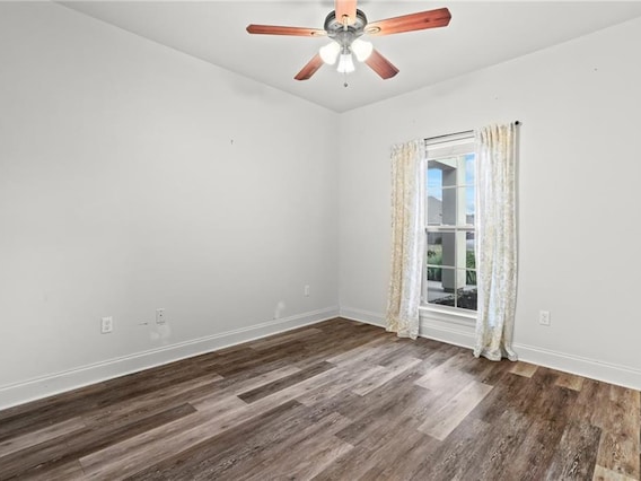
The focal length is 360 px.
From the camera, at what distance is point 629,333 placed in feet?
9.27

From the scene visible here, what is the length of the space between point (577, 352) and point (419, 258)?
1607 mm

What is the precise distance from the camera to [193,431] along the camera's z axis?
211 cm

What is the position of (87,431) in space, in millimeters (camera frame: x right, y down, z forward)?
(-1382, 1133, 2069)

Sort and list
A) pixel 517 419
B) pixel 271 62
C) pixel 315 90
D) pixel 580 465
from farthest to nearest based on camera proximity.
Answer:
1. pixel 315 90
2. pixel 271 62
3. pixel 517 419
4. pixel 580 465

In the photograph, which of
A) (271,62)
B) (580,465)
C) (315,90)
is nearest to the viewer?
(580,465)

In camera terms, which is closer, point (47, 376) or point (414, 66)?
point (47, 376)

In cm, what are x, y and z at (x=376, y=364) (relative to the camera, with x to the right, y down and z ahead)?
(49, 110, 320)

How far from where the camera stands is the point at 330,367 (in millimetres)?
3102

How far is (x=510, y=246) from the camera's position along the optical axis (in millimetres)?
3350

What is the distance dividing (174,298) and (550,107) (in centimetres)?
371

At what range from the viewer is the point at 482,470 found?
1.82 m

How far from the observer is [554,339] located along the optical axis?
3157 mm

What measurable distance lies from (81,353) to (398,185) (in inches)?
136

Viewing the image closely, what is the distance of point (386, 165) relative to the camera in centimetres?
438

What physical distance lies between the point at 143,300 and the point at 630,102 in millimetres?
4177

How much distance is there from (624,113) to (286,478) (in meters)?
3.48

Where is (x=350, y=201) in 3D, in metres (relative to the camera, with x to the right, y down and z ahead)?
(0.39, -0.52, 4.76)

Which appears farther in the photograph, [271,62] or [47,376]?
[271,62]

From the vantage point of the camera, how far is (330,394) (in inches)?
102

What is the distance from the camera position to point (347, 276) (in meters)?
4.81

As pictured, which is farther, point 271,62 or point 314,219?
point 314,219

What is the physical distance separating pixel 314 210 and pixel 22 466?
11.4 feet
